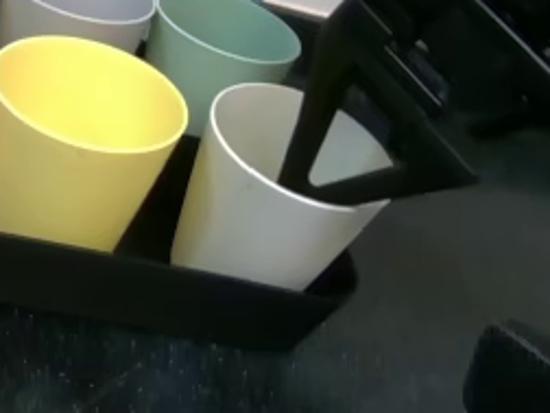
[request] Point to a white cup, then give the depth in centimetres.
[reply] 271,195, 28 cm
